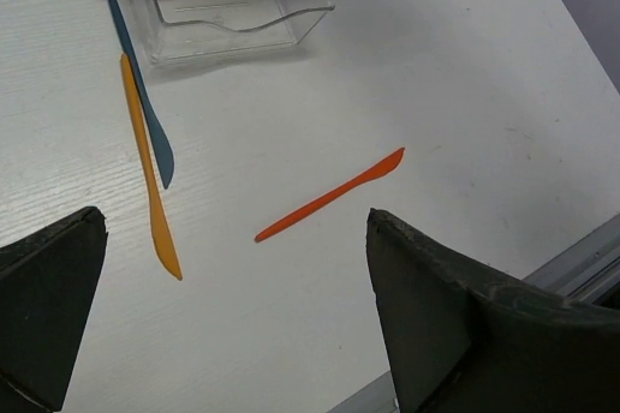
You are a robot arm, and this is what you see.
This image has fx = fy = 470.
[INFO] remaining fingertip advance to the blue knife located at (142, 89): 21.4 centimetres
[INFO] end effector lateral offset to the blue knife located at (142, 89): Left by 8.6 centimetres
